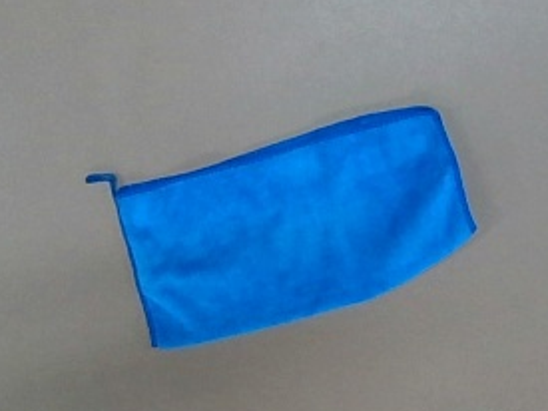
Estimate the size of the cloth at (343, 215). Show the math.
Actual span ≈ 28.9 cm
Endpoints: (133, 262), (464, 189)
Span in the image = √((464 − 133)² + (262 − 189)²) = 339 px
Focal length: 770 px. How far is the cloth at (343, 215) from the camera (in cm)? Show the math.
Distance = focal length × actual span ÷ span in the image = 770 × 28.9 ÷ 339 = 65.6 cm
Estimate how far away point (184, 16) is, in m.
0.645
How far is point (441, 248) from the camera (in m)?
0.659
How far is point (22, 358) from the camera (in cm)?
67.6
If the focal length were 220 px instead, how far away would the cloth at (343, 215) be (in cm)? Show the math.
Distance = focal length × actual span ÷ span in the image = 220 × 28.9 ÷ 339 = 18.8 cm
